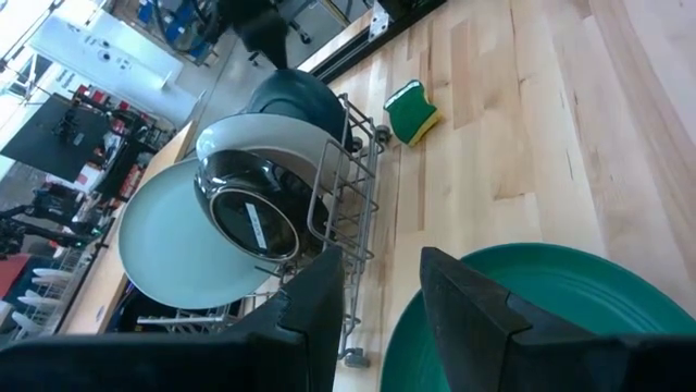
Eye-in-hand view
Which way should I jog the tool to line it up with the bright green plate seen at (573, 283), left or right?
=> right
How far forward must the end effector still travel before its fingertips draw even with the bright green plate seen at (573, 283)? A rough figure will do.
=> roughly 15 cm
